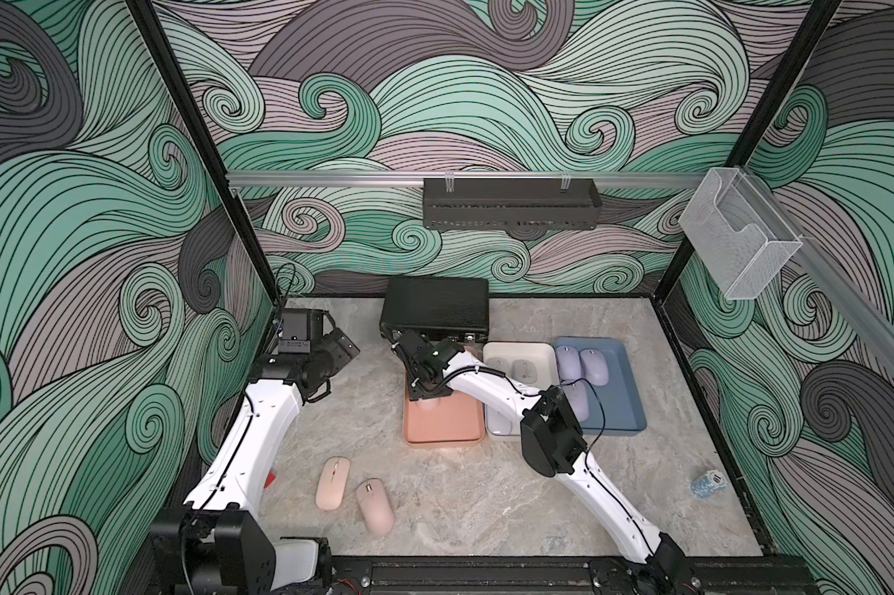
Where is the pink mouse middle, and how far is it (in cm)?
(376, 508), 81.9 cm
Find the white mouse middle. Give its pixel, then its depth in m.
(502, 364), 1.055 m
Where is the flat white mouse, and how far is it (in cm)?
(498, 423), 95.0 cm
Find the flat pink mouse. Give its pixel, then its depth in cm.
(331, 489), 85.1 cm
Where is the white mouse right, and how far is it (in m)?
(523, 371), 1.032 m
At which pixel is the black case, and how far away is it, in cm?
(459, 308), 116.2 cm
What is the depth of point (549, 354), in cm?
106.4
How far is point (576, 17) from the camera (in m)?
0.747
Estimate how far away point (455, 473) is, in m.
0.889
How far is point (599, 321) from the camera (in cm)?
117.3
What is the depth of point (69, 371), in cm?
60.2
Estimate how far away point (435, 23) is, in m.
0.743
